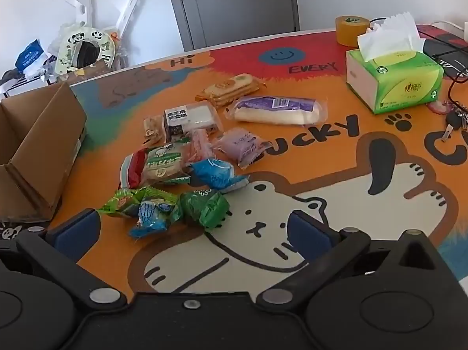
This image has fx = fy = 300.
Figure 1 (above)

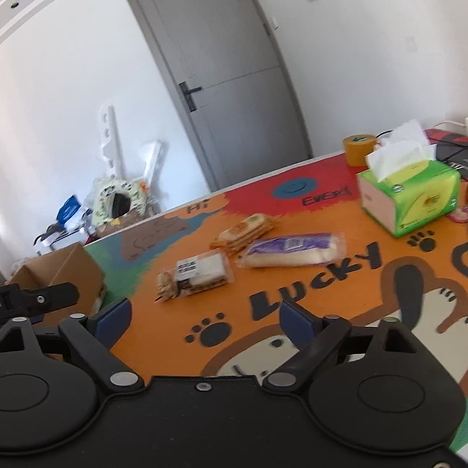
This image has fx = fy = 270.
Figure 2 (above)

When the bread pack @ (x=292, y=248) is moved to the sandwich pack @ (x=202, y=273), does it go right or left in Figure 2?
Left.

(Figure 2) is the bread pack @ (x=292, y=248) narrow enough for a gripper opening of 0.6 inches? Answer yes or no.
No.

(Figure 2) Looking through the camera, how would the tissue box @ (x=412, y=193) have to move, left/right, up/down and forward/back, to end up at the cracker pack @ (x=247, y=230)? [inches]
7.1 inches to the left, then 1.6 inches down, then 5.8 inches forward.

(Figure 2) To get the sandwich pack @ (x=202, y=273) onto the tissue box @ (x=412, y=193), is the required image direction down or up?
Up.

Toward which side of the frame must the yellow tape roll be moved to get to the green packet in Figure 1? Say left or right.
Left.

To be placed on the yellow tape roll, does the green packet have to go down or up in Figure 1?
Up.

